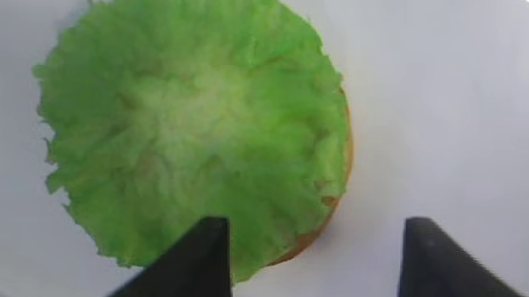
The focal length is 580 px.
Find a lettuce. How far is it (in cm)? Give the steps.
Pixel: (193, 103)
Endpoints: (48, 146), (345, 109)
Span in the image = √((345 − 48)² + (146 − 109)²) = 299 px
Physical span ≈ 11.4 cm
Depth = focal length × physical span ÷ span in the image = 580 × 11.4 ÷ 299 = 22.1 cm
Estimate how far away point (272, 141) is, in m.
0.213
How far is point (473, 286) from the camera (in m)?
0.088
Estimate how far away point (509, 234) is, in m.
0.230
